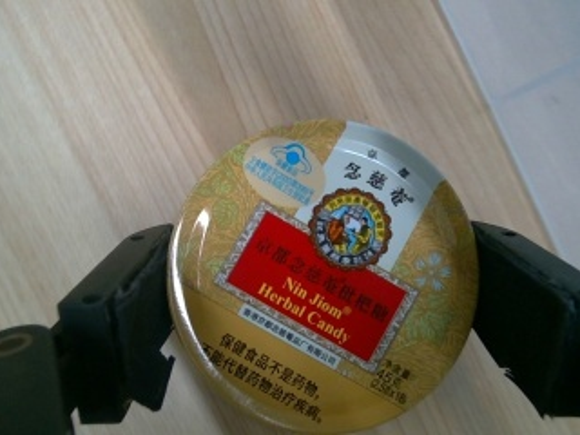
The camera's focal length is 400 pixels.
By my estimate, point (305, 33) is 11.1 cm from the camera.
By my estimate, point (227, 254) is 7.9 cm from the camera.
By my estimate, point (182, 240) is 7.9 cm from the camera.
By my estimate, point (408, 116) is 11.4 cm from the camera.
By my estimate, point (20, 31) is 10.6 cm from the camera.
By my estimate, point (89, 127) is 10.7 cm from the camera.
